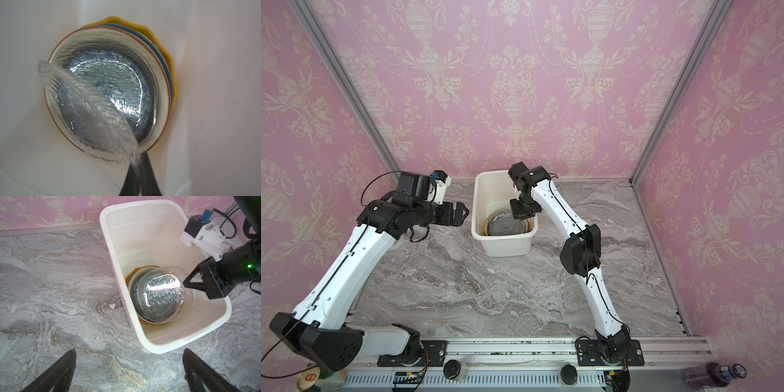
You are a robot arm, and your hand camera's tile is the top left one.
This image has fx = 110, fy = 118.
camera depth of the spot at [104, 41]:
13.7cm.
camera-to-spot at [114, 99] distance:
17.1cm.
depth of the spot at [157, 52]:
13.3cm.
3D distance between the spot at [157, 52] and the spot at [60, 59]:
12.8cm.
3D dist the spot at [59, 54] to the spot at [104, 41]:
6.3cm.
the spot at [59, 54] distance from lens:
15.1cm.
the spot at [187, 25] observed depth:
16.5cm.
